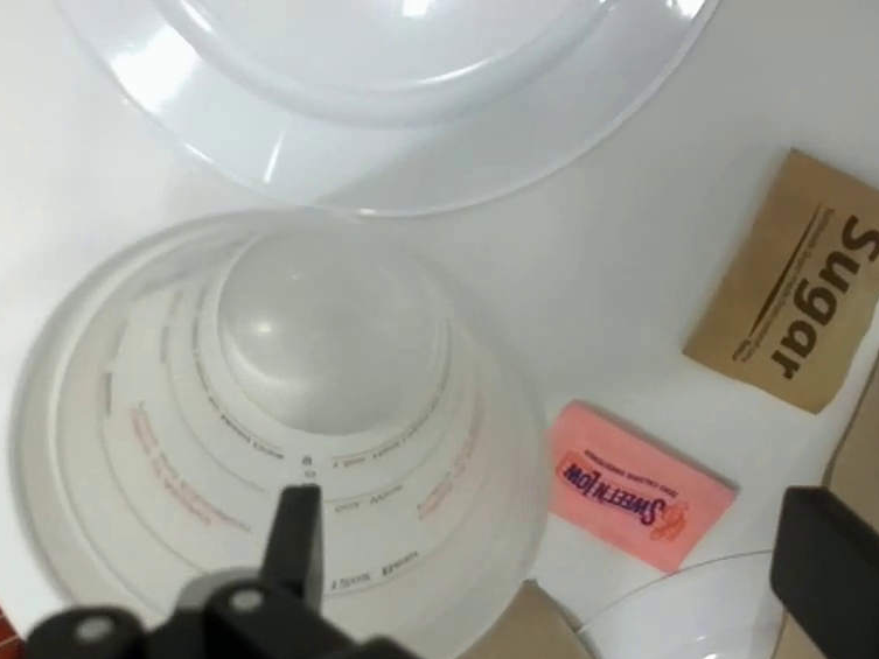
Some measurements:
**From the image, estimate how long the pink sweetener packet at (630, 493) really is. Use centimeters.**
That's around 5.7 centimetres.

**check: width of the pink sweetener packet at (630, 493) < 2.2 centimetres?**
Nope

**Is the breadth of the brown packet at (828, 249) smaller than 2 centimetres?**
Nope

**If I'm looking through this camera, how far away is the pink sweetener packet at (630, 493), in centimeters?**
Roughly 26.4 centimetres from the viewpoint.

